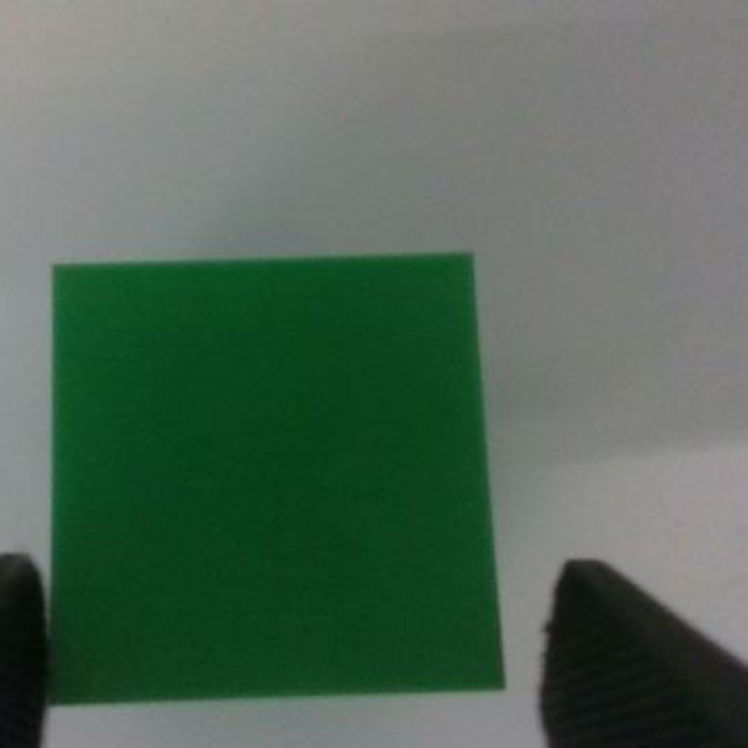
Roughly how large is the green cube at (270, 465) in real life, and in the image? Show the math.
Physical size ≈ 5.0 cm
Opposite edges: (265, 261), (277, 695)
Size in the image = sqrt((277 - 265)^2 + (695 - 261)^2) = 434 px
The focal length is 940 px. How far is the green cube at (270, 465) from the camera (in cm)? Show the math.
Distance = focal length * physical size / size in the image = 940 * 5.0 / 434 = 10.8 cm
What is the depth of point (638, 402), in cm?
16.1
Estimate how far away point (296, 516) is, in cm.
10.7
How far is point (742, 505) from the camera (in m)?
0.160
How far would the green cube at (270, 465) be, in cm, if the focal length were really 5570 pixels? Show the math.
Distance = focal length * physical size / size in the image = 5570 * 5.0 / 434 = 64.2 cm
